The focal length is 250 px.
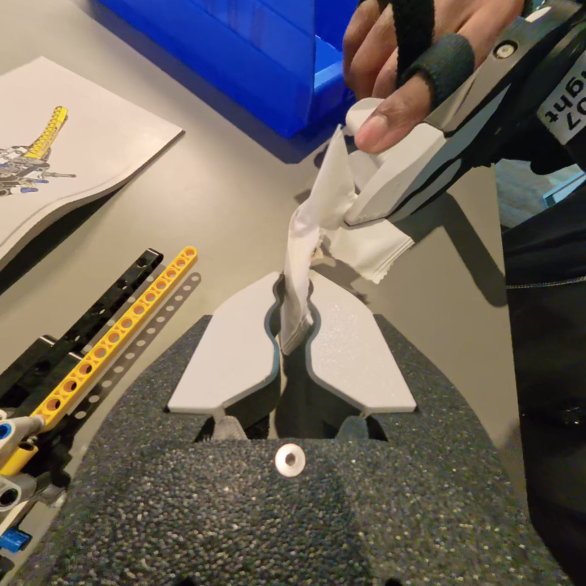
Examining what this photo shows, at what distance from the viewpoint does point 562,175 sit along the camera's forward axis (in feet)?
6.701

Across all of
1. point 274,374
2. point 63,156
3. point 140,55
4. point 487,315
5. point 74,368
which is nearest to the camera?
point 274,374

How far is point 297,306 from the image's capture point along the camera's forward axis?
0.385 feet

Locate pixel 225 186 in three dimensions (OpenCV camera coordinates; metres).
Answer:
(-0.054, -0.084, 0.194)

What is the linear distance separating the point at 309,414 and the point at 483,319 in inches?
6.39

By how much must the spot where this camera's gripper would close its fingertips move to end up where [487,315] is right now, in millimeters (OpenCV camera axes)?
(161, 28, 58)

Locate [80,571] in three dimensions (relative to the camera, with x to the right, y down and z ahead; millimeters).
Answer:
(-32, 42, 37)

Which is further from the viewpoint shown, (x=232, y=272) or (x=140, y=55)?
(x=140, y=55)

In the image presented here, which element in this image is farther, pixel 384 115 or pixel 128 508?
pixel 384 115

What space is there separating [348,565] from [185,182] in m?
0.215

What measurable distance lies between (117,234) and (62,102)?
126mm

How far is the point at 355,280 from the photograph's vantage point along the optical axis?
187 millimetres

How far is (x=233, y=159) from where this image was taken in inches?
8.16

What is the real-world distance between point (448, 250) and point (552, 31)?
0.467ft

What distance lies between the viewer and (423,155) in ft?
0.378

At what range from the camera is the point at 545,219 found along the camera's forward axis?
0.231 metres

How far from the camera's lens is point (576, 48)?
0.126 metres

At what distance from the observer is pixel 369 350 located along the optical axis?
80 mm

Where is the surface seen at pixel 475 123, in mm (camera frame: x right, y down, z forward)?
(89, -83, 120)

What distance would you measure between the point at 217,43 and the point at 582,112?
25.5 cm

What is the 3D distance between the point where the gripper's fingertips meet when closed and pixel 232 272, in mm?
47

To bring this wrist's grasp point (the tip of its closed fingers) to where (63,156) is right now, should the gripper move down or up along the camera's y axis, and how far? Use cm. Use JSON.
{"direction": "up", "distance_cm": 8.3}

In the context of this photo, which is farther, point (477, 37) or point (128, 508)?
point (477, 37)

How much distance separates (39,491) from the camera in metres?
0.094

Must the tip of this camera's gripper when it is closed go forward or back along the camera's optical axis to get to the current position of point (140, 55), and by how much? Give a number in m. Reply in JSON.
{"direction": "forward", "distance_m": 0.088}

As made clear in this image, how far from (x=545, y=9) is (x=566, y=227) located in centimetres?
17.1

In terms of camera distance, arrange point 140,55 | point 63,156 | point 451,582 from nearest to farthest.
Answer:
point 451,582 → point 63,156 → point 140,55
